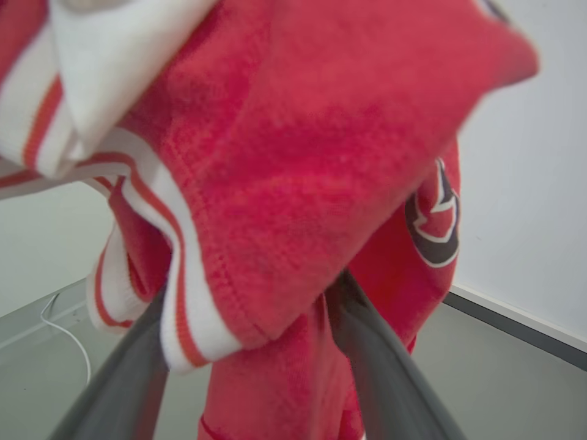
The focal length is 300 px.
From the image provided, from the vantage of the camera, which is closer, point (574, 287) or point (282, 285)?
point (282, 285)

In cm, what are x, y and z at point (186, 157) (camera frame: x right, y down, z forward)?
(-2.5, -1.5, 7.0)

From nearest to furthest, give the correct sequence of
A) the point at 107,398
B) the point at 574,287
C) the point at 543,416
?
the point at 107,398 < the point at 543,416 < the point at 574,287

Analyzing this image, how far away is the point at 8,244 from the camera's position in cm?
54.1

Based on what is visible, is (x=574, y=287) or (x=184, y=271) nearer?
(x=184, y=271)

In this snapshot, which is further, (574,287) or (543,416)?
(574,287)

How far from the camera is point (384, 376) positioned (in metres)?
0.07

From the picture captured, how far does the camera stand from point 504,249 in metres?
0.65

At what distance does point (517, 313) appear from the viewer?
0.66 m

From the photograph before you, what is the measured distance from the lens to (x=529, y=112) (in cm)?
54.5

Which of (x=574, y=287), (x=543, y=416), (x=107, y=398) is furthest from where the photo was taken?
(x=574, y=287)

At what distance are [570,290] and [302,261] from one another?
2.476 feet

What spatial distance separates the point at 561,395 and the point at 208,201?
30.98 inches

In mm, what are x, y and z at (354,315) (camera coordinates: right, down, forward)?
(17, 26, 83)

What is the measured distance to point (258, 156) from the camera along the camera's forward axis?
0.213ft

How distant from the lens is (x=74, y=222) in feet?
2.04

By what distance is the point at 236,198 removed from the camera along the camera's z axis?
0.07 m

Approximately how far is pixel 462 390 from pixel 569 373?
234 mm

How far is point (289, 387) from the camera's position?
8.7 centimetres

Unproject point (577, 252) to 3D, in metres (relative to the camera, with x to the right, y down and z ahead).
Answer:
(0.516, 0.059, 0.563)

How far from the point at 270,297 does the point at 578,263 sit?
28.74 inches

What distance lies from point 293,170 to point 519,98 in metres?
0.65

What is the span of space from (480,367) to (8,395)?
0.97 metres
